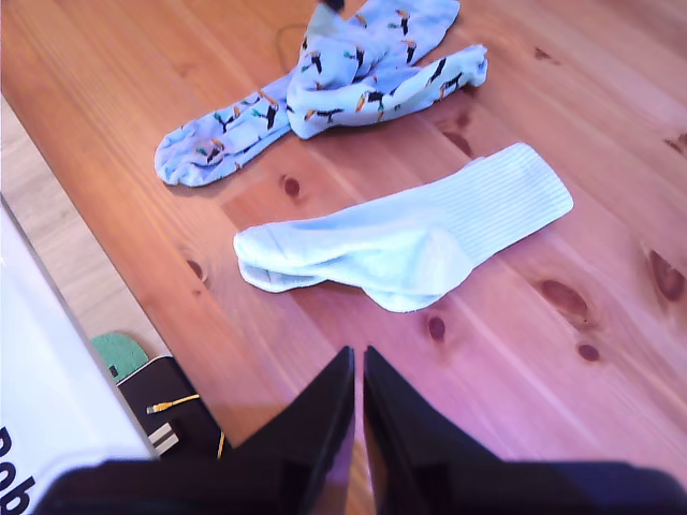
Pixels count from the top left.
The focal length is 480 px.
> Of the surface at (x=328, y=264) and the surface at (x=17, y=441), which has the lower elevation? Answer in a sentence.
It's the surface at (x=17, y=441).
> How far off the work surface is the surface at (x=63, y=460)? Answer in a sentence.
Its height is 1.8 centimeters.
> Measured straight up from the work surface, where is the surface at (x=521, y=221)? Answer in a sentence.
Its height is 1.6 centimeters.
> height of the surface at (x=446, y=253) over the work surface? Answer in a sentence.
It's 2.3 centimeters up.
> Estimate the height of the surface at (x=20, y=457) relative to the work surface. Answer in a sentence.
Its height is 2.1 centimeters.
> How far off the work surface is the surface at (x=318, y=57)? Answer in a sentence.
Its height is 3.2 centimeters.
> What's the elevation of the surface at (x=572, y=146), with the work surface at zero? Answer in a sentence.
It's 0.0 centimeters up.
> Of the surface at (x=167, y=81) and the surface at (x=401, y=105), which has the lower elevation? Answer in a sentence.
The surface at (x=167, y=81) is lower.
